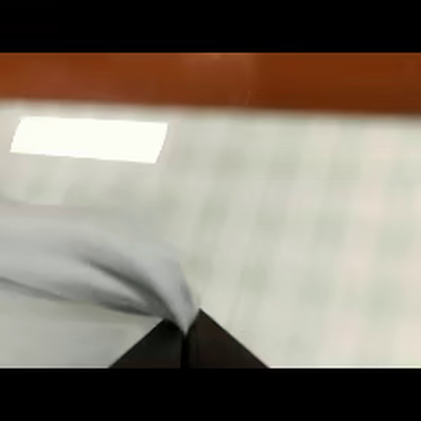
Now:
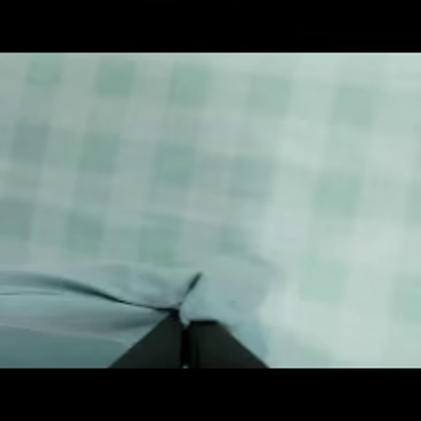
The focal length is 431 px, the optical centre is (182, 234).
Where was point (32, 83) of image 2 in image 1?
[172, 159]
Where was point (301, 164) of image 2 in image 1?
[367, 210]
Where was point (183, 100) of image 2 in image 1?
[278, 170]
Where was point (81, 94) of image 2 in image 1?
[206, 166]
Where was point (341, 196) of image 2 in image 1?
[400, 231]
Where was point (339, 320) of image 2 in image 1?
[407, 320]
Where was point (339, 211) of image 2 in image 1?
[399, 241]
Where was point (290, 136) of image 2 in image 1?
[358, 192]
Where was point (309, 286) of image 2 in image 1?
[379, 293]
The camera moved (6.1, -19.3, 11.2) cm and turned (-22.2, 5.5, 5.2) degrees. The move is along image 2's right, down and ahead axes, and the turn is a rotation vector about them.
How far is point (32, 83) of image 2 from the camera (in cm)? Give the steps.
Match in image 1: (172, 159)
Lens distortion: small
Without the rotation = (172, 159) rotated by (22.2, -5.5, -5.2) degrees = (108, -34)
Disparity in y = -34 − 83 = -117 px
Pixels from centre = -34 − 234 = -268 px
Depth = (focal length × move down − pixels from centre × move ahead) ÷ disparity = (431 × (-19.3) − (-268) × 11.2) ÷ (-117) = (-8318.3 − (-3001.6)) ÷ (-117) = -5316.7 ÷ (-117) = 45.4 cm
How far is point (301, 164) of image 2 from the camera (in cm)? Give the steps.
Match in image 1: (367, 210)
Lens distortion: small
Without the rotation = (367, 210) rotated by (22.2, -5.5, -5.2) degrees = (326, 17)
Disparity in y = 17 − 164 = -147 px
Pixels from centre = 17 − 234 = -217 px
Depth = (focal length × move down − pixels from centre × move ahead) ÷ disparity = (431 × (-19.3) − (-217) × 11.2) ÷ (-147) = (-8318.3 − (-2430.4)) ÷ (-147) = -5887.9 ÷ (-147) = 40.1 cm
